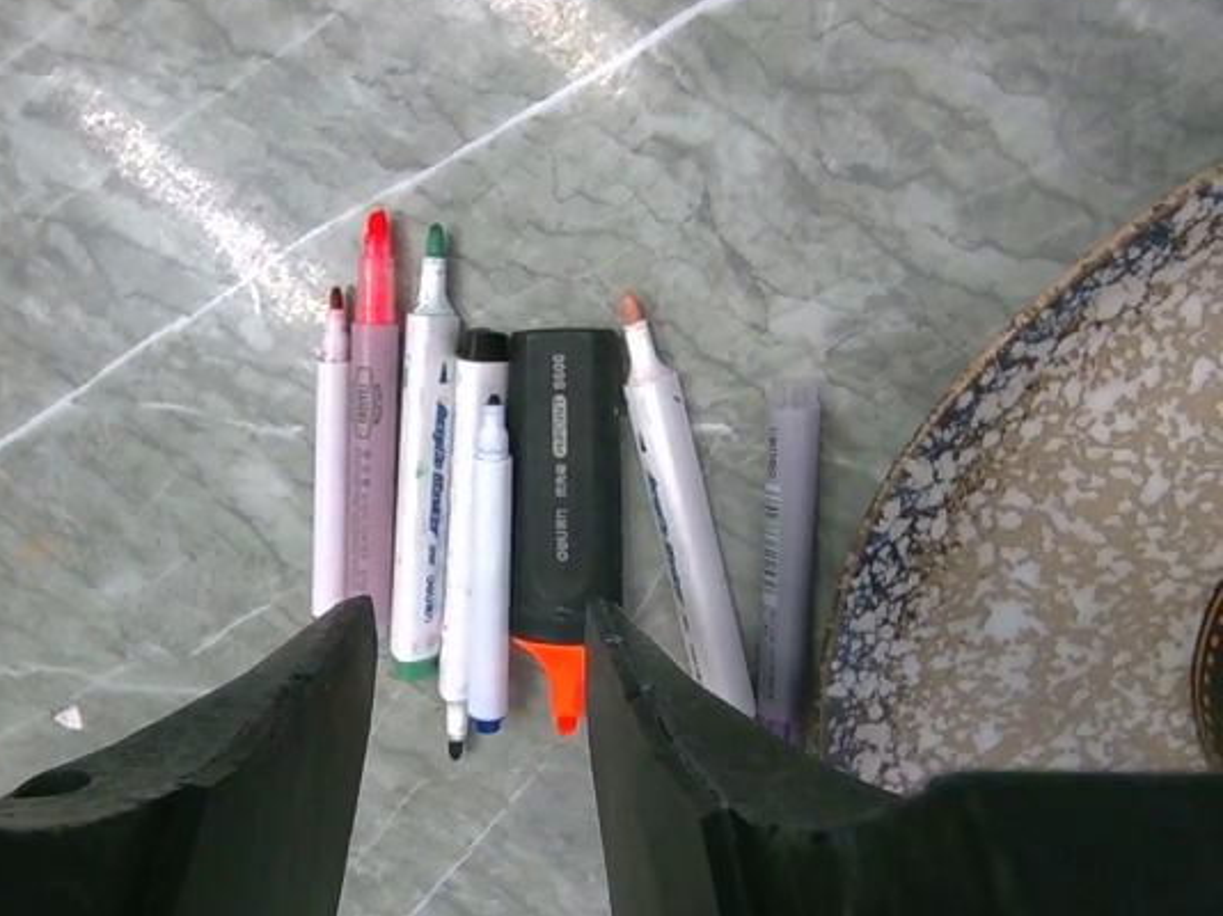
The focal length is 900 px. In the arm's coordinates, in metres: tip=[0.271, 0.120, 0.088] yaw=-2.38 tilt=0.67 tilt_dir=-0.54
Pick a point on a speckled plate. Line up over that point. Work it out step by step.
Speckled plate: at (1036, 562)
Spot straight below the gripper: (542, 528)
Offset right in the image ~ 0.108 m
Offset up in the image ~ -0.005 m
Image right, in the arm's axes = (cos(yaw), sin(yaw)) = (cos(-2.38), sin(-2.38)) = (-0.724, -0.690)
Image up, in the arm's axes = (-sin(yaw), cos(yaw)) = (0.690, -0.724)
Move = offset right * image right + offset up * image up = 0.108 * (-0.724, -0.690) + (-0.005) * (0.690, -0.724) = (-0.082, -0.071) m
Goal = tip + move = (0.271, 0.120) + (-0.082, -0.071) = (0.189, 0.049) m
Length of the move = sqrt((-0.082)**2 + (-0.071)**2) = 0.108 m
Lined up already (within 0.02 m)? 0.108 >= 0.02, so no
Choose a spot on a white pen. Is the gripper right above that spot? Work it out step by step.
White pen: at (431, 330)
Spot straight below the gripper: (542, 528)
Offset right in the image ~ -0.027 m
Offset up in the image ~ 0.045 m
Image right, in the arm's axes = (cos(yaw), sin(yaw)) = (cos(-2.38), sin(-2.38)) = (-0.724, -0.690)
Image up, in the arm's axes = (-sin(yaw), cos(yaw)) = (0.690, -0.724)
Move = offset right * image right + offset up * image up = -0.027 * (-0.724, -0.690) + 0.045 * (0.690, -0.724) = (0.051, -0.014) m
Goal = tip + move = (0.271, 0.120) + (0.051, -0.014) = (0.322, 0.106) m
Length of the move = sqrt(0.051**2 + (-0.014)**2) = 0.053 m
Lined up (within 0.02 m)? 0.053 >= 0.02, so no
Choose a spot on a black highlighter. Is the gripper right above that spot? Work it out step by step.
Black highlighter: at (564, 367)
Spot straight below the gripper: (542, 528)
Offset right in the image ~ 0.004 m
Offset up in the image ~ 0.036 m
Image right, in the arm's axes = (cos(yaw), sin(yaw)) = (cos(-2.38), sin(-2.38)) = (-0.724, -0.690)
Image up, in the arm's axes = (-sin(yaw), cos(yaw)) = (0.690, -0.724)
Move = offset right * image right + offset up * image up = 0.004 * (-0.724, -0.690) + 0.036 * (0.690, -0.724) = (0.022, -0.029) m
Goal = tip + move = (0.271, 0.120) + (0.022, -0.029) = (0.293, 0.091) m
Length of the move = sqrt(0.022**2 + (-0.029)**2) = 0.036 m
Lined up (within 0.02 m)? 0.036 >= 0.02, so no
